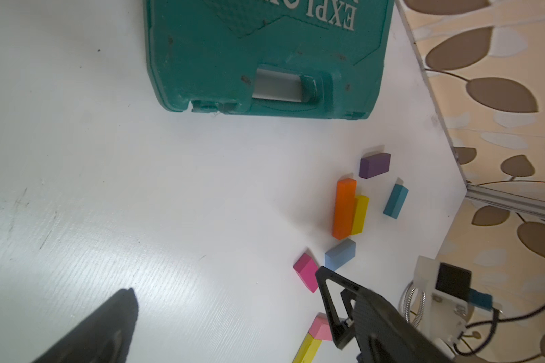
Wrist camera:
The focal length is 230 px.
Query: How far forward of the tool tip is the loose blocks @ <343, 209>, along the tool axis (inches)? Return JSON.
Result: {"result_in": 8.8}
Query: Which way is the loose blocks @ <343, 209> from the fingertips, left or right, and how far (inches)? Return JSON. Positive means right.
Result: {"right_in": 5.9}
